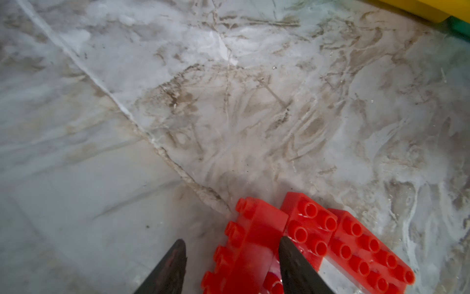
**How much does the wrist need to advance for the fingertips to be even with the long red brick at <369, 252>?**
1.1 cm

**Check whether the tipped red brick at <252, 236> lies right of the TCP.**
yes

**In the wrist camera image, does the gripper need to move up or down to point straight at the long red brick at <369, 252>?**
down

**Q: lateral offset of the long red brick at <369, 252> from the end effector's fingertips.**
right by 9.6 cm

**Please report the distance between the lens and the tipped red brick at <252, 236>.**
9.2 cm

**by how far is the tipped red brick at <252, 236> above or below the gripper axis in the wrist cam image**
up by 0.8 cm

